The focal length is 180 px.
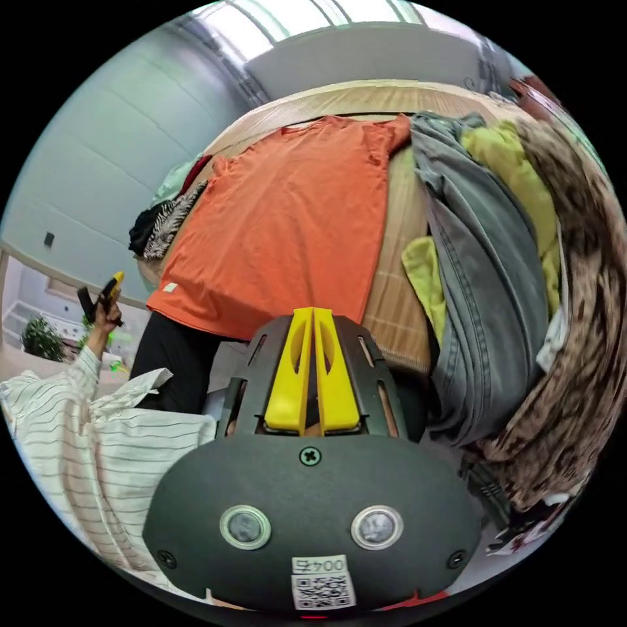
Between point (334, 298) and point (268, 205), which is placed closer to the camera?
point (334, 298)

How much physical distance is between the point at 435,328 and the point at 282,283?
23.3 centimetres

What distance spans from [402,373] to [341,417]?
18.8cm

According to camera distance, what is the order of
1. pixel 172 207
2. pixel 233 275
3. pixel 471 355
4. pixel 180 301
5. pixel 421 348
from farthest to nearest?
pixel 172 207, pixel 180 301, pixel 233 275, pixel 421 348, pixel 471 355

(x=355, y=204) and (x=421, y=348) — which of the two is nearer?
(x=421, y=348)

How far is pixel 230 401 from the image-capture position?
0.065m

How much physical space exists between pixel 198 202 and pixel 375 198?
663 millimetres

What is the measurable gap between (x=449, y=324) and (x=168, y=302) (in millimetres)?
620

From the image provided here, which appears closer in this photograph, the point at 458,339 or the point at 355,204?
the point at 458,339

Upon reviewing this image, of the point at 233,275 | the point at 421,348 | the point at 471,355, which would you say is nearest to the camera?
the point at 471,355

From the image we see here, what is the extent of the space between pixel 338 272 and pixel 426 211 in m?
0.179

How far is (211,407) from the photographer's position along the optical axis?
1.252 feet

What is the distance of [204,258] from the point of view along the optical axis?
0.391 meters

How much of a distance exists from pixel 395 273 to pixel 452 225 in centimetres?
10.4

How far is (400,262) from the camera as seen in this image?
0.786 feet

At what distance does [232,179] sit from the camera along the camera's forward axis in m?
0.468

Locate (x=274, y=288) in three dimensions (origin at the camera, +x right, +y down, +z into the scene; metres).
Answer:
(-0.066, -0.049, 0.295)

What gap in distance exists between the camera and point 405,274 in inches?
9.15

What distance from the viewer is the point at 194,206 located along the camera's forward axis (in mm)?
545

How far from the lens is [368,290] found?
0.242 m

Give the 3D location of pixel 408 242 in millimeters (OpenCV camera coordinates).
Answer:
(143, -114, 241)

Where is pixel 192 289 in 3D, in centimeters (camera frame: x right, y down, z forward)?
(-30.3, -7.1, 39.4)

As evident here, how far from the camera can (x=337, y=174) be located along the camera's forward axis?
318 mm
